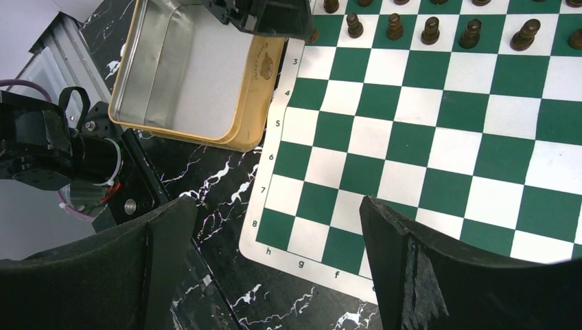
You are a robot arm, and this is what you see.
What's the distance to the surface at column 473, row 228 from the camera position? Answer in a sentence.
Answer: The depth is 24.7 cm.
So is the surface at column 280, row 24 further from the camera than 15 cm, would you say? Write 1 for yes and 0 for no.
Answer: 1
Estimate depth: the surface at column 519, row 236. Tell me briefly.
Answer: Somewhere near 23.5 cm.
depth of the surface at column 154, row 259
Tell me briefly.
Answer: Roughly 10.3 cm.
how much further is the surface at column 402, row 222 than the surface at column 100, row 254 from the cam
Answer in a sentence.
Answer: The surface at column 402, row 222 is farther by 3.0 cm.
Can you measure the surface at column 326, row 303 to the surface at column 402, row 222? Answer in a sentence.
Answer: It comes to 20.9 cm.
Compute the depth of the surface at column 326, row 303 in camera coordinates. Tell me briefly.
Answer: Somewhere near 28.3 cm.
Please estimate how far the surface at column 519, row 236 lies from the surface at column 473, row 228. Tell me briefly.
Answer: Around 3.3 cm.
